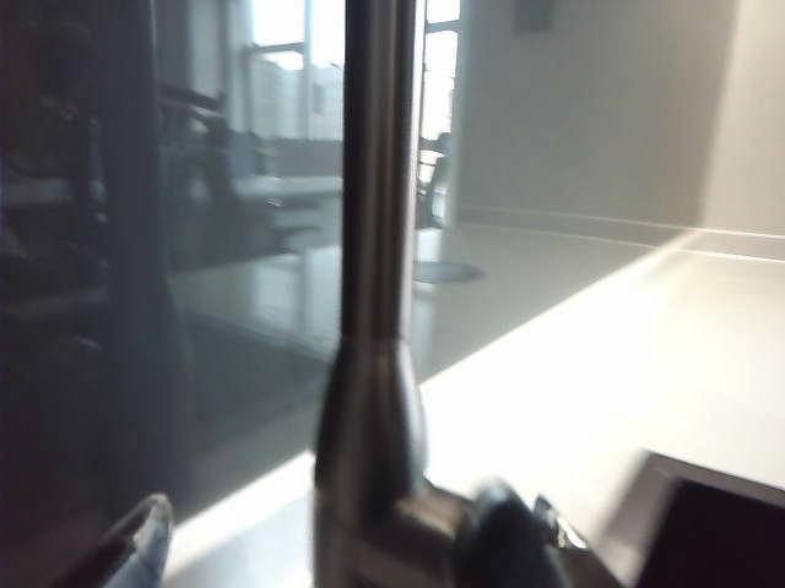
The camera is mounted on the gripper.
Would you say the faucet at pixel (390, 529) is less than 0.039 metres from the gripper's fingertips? No.
